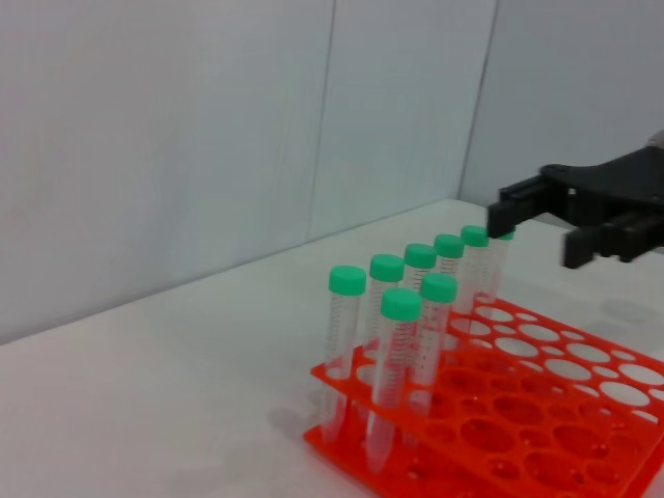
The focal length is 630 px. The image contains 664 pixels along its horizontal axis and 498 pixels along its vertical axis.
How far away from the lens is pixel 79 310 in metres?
0.516

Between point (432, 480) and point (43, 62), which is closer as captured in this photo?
point (432, 480)

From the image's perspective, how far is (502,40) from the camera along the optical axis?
3.045 feet

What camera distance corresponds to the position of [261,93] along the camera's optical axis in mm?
598

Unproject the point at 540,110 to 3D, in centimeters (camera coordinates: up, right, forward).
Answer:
(20.5, 31.1, 92.2)

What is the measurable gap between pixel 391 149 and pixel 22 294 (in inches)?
19.24

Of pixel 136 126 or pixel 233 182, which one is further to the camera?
pixel 233 182

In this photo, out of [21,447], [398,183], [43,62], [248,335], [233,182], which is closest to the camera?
[21,447]

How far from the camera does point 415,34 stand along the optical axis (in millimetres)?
771

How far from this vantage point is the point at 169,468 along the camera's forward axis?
35.7cm

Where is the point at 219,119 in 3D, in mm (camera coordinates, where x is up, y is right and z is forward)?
(118, -94, 567)

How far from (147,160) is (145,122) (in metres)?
0.031

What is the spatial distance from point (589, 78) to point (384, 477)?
713mm

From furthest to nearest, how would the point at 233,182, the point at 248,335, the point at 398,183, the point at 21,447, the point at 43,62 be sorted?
the point at 398,183, the point at 233,182, the point at 248,335, the point at 43,62, the point at 21,447

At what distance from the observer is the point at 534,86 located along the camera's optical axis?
3.014ft

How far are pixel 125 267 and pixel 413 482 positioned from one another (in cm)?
30.6

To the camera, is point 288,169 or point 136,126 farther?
point 288,169

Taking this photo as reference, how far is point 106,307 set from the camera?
53.6cm

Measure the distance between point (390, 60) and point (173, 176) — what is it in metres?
0.329

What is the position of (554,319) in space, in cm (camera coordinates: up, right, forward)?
(-6.6, 22.4, 62.0)

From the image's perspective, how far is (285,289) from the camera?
601mm

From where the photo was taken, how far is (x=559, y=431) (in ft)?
1.153
